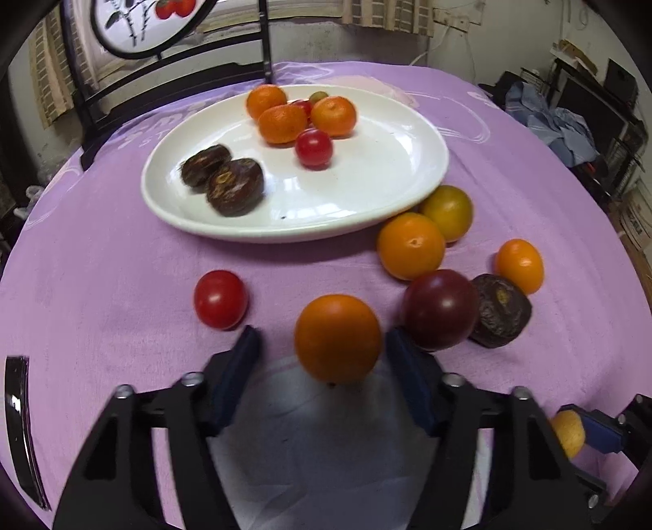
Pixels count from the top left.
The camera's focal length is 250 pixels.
[request] The point at <531, 272> — depth?
[reply] The camera is 0.11 meters from the point at <531, 272>.
[request] For this image, is the point at <322, 117> less than 0.45 meters away from the camera? (yes/no)
[reply] yes
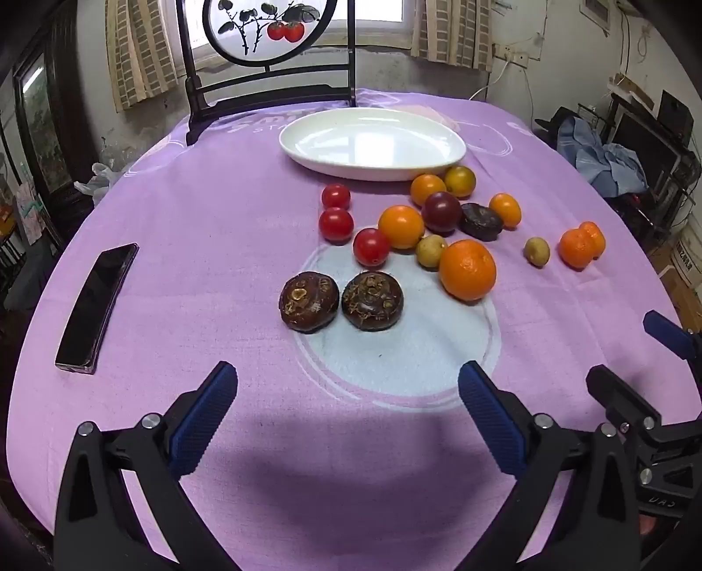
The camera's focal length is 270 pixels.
[request] The point at <168, 276> — depth?
[reply] The camera is 0.22 meters from the point at <168, 276>.
[request] For this image, is the point at <420, 125> less than 0.19 meters away from the camera? (yes/no)
[reply] no
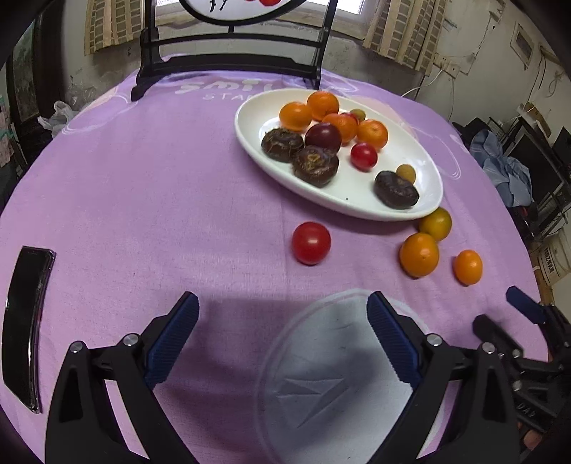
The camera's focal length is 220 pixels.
[request] The point at <222, 364> — depth?
[reply] The camera is 0.11 meters from the point at <222, 364>.
[request] For this image, is the point at <197, 132> less than 0.095 meters away from the camera? (yes/no)
[reply] no
